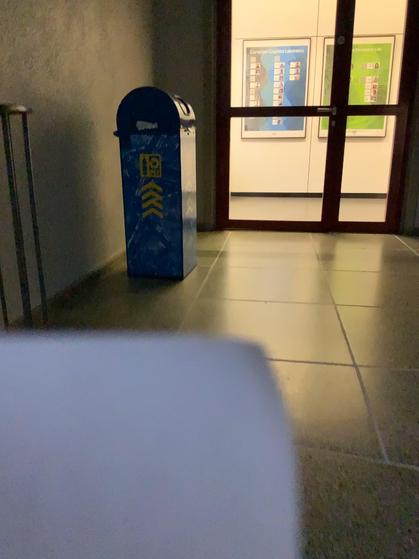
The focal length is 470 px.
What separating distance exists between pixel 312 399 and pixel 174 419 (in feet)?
1.53

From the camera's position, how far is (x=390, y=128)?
4.00 m

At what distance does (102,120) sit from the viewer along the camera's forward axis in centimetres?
291

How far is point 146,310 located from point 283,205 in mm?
2388

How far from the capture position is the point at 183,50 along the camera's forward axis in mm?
4039

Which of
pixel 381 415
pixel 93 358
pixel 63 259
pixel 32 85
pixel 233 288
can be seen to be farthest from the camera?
pixel 233 288

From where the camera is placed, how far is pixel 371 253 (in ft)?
11.3

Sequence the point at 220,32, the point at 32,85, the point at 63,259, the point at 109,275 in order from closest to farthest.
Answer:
the point at 32,85
the point at 63,259
the point at 109,275
the point at 220,32

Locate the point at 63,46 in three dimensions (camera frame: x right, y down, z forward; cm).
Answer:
(-73, -114, 233)

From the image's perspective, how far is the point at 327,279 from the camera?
2828 millimetres

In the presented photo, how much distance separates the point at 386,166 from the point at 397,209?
40cm

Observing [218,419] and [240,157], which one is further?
[240,157]

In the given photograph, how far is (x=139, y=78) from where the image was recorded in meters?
3.59

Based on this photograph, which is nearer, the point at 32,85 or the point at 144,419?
the point at 144,419

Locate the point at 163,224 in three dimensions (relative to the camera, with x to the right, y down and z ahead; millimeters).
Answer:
(-267, -288, 2768)

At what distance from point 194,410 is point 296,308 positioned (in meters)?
0.99

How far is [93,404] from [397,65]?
369 cm

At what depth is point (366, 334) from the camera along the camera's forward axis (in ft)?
6.68

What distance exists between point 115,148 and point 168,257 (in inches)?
35.0

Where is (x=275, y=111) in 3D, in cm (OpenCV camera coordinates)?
(59, -143, 411)

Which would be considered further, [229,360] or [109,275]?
[109,275]

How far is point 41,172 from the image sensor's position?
212 centimetres

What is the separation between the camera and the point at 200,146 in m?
4.24
